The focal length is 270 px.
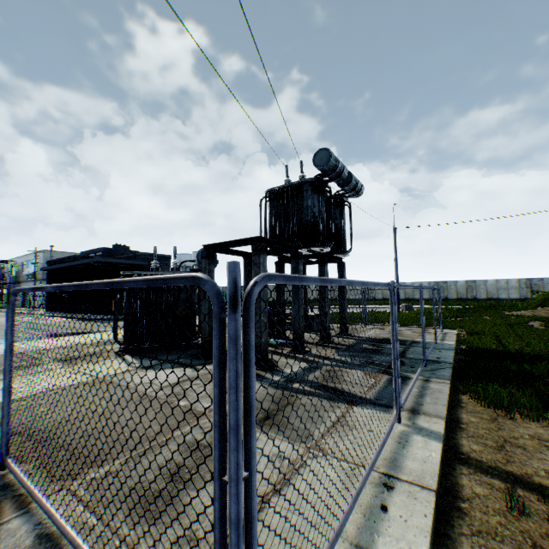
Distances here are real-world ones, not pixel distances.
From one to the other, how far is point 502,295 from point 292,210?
42848mm

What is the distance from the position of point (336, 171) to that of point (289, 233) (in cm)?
305

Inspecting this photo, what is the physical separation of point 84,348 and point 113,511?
1011cm

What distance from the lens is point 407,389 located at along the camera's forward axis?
17.0 ft

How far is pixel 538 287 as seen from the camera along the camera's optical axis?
37344 millimetres

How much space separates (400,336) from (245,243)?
8.55m

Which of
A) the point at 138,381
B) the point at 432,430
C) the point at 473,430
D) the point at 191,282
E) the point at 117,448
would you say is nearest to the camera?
the point at 191,282

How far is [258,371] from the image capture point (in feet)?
23.6

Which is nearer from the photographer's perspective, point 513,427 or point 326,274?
point 513,427

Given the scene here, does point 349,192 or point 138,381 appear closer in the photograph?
point 138,381

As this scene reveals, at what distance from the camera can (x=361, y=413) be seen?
4.66 m

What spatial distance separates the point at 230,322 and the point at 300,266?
831cm

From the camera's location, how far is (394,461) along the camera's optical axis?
3334 millimetres

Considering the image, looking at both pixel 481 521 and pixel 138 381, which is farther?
pixel 138 381

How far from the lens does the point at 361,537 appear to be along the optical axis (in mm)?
2309

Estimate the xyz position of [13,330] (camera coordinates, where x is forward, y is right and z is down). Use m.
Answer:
(3.33, -3.17, 0.68)

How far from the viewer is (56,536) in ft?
7.78

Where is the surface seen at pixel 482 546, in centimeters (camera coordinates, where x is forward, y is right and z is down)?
(239, 181, 237)

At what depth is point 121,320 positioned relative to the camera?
2475 cm

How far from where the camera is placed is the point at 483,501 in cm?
290

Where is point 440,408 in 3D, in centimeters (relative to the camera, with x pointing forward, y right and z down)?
(477, 289, 233)

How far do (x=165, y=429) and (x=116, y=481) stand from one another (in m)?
1.17

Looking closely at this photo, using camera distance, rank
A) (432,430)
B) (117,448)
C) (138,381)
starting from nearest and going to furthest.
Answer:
1. (117,448)
2. (432,430)
3. (138,381)
